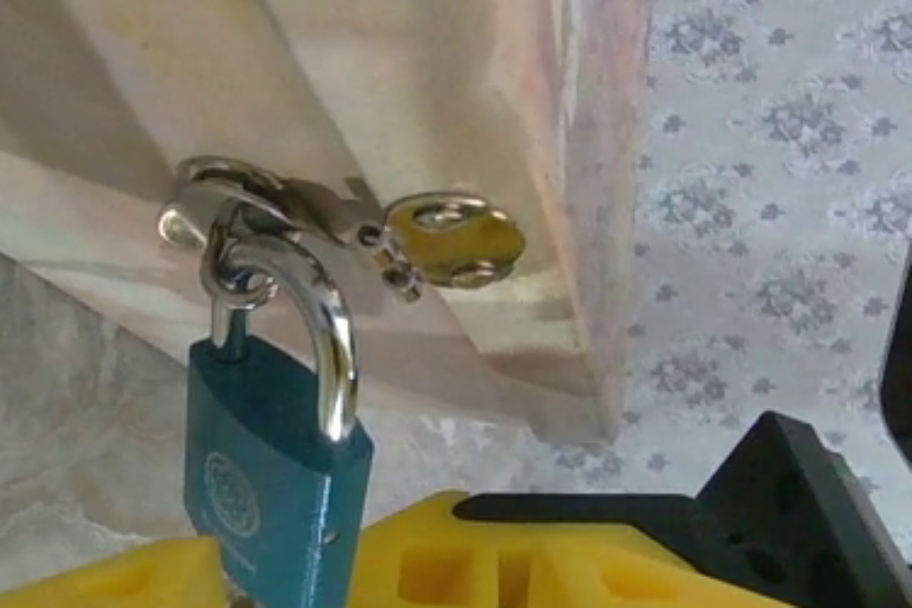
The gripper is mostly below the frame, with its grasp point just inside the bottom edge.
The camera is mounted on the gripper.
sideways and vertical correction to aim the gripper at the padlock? I'd say 10 millimetres to the left and 5 millimetres up.
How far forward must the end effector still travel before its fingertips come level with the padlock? 12 millimetres.
